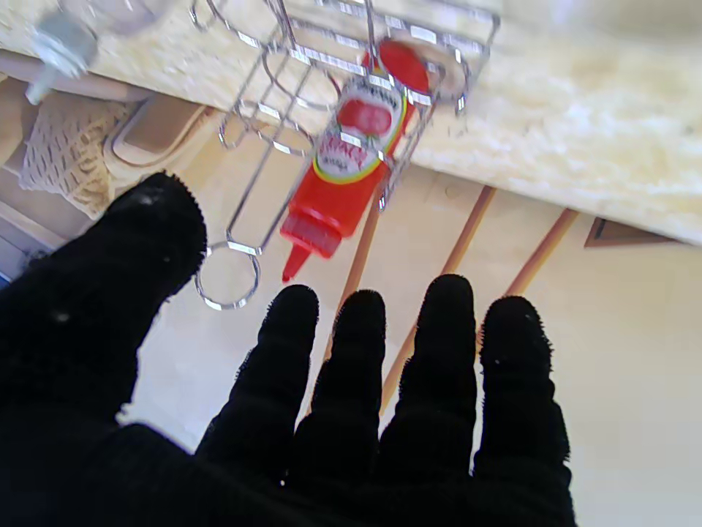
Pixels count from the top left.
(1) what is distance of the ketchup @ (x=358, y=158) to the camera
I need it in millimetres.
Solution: 235 millimetres
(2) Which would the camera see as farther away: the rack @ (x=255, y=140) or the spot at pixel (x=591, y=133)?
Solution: The rack @ (x=255, y=140)
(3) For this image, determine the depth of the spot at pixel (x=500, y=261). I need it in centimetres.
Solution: 36.8 centimetres
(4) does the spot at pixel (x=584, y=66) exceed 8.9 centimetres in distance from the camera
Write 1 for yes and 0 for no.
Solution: 1
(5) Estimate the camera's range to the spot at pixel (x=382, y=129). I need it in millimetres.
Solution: 241 millimetres
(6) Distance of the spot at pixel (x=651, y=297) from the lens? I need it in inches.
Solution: 12.5 inches
